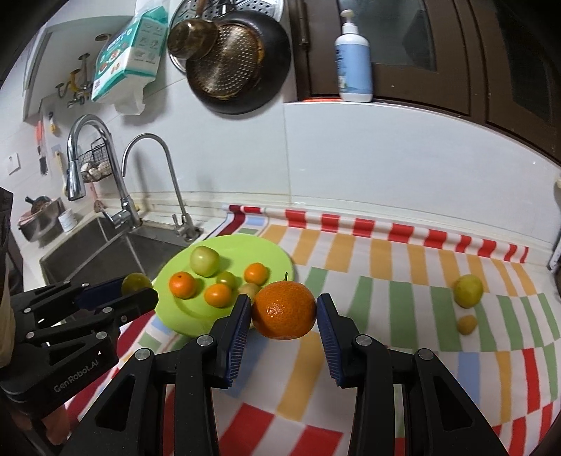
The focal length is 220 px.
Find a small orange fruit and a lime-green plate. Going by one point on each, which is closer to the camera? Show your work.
Small orange fruit: at (283, 310), depth ≈ 11.2 cm
Lime-green plate: at (191, 317), depth ≈ 25.6 cm
Comparison: 11.2 < 25.6
Closer: small orange fruit
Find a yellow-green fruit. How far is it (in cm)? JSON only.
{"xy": [466, 288], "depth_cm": 21.6}
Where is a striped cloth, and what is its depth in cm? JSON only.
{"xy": [388, 277], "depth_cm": 30.5}
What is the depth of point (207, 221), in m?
0.516
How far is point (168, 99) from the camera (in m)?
0.391
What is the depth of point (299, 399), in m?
0.175
